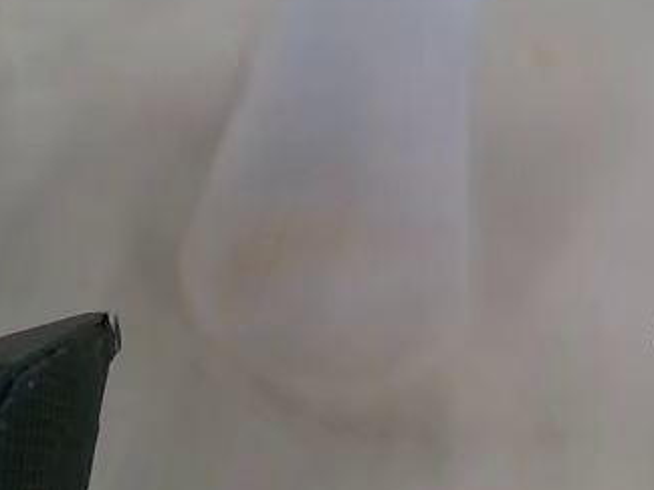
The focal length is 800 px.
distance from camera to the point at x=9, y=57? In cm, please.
Looks like 35 cm.
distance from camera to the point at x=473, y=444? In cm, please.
Looks like 23 cm.
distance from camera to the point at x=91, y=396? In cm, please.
Looks like 9 cm.
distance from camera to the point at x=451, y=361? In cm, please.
Looks like 25 cm.
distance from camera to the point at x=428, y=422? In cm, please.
Looks like 23 cm.
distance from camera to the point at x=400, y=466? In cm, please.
Looks like 22 cm.
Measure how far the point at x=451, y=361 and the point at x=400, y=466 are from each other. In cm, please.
The distance is about 4 cm.
